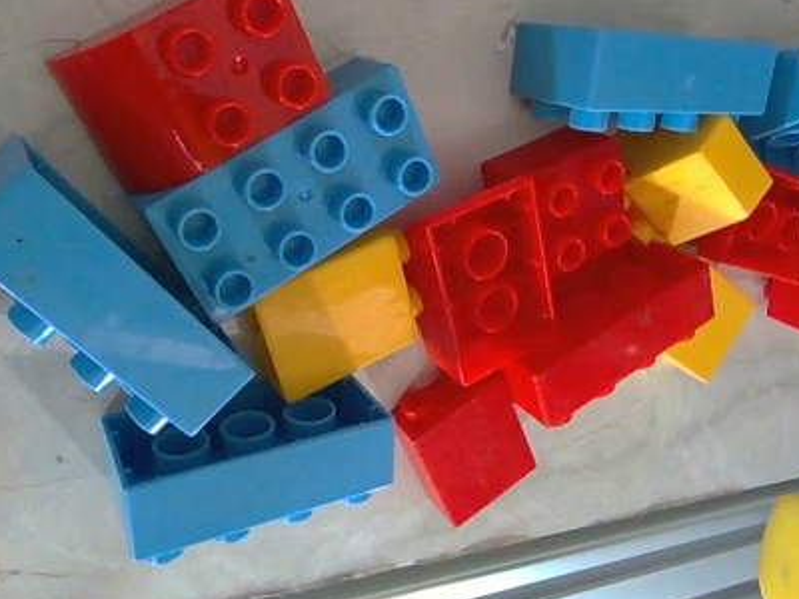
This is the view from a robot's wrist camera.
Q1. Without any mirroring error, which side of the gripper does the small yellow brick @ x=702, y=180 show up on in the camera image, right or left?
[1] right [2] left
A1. [1] right

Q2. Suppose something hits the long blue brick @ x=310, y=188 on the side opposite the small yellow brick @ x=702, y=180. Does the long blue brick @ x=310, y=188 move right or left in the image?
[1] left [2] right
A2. [2] right

